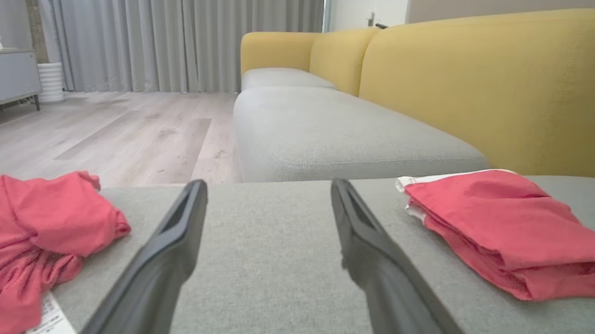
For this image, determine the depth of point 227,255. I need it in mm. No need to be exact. 293 mm
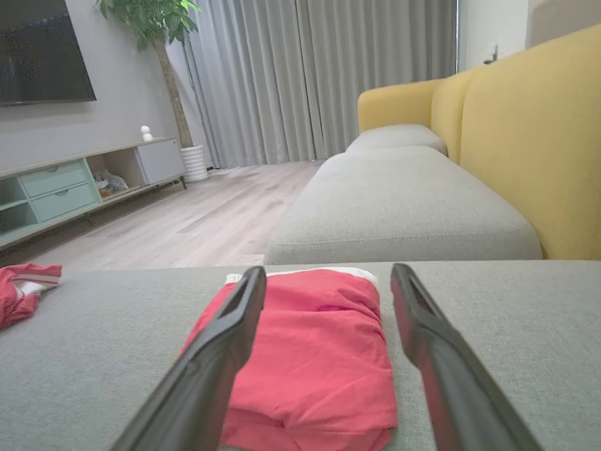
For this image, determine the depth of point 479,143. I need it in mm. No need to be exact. 1083 mm
